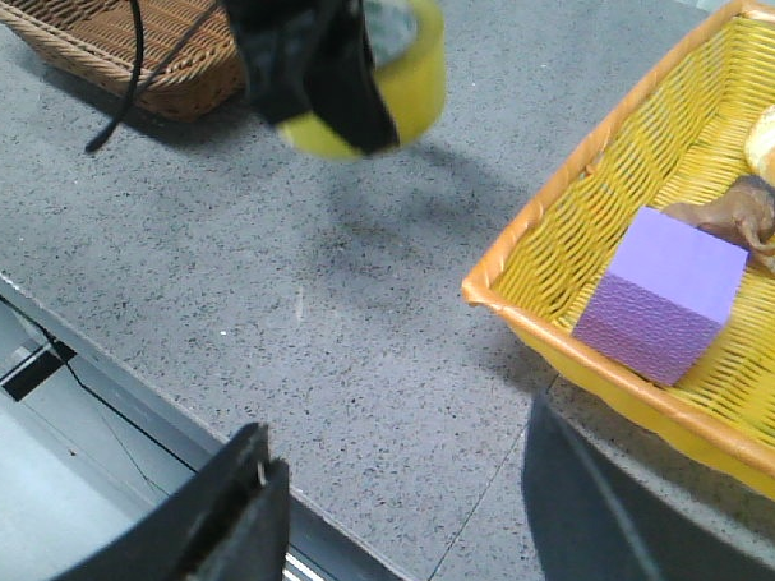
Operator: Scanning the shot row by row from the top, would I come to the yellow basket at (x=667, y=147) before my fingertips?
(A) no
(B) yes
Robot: B
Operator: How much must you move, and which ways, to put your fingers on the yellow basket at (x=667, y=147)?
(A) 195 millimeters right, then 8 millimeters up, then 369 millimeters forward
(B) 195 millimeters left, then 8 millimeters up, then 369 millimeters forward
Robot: A
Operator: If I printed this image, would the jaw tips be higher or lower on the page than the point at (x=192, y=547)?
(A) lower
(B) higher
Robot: B
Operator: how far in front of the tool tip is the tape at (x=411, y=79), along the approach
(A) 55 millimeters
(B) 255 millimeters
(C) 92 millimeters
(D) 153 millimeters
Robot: B
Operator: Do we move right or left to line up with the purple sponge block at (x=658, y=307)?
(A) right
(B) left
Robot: A
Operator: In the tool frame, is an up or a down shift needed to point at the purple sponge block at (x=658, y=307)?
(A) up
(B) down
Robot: B
